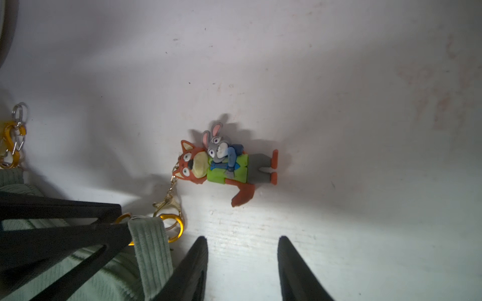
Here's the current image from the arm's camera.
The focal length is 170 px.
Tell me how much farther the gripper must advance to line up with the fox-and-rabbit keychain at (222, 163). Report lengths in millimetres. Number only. 38
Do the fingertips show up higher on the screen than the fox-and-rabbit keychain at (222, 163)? no
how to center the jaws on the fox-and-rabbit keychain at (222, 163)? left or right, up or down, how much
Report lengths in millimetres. left by 14 / up by 27
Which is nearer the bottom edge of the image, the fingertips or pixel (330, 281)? pixel (330, 281)
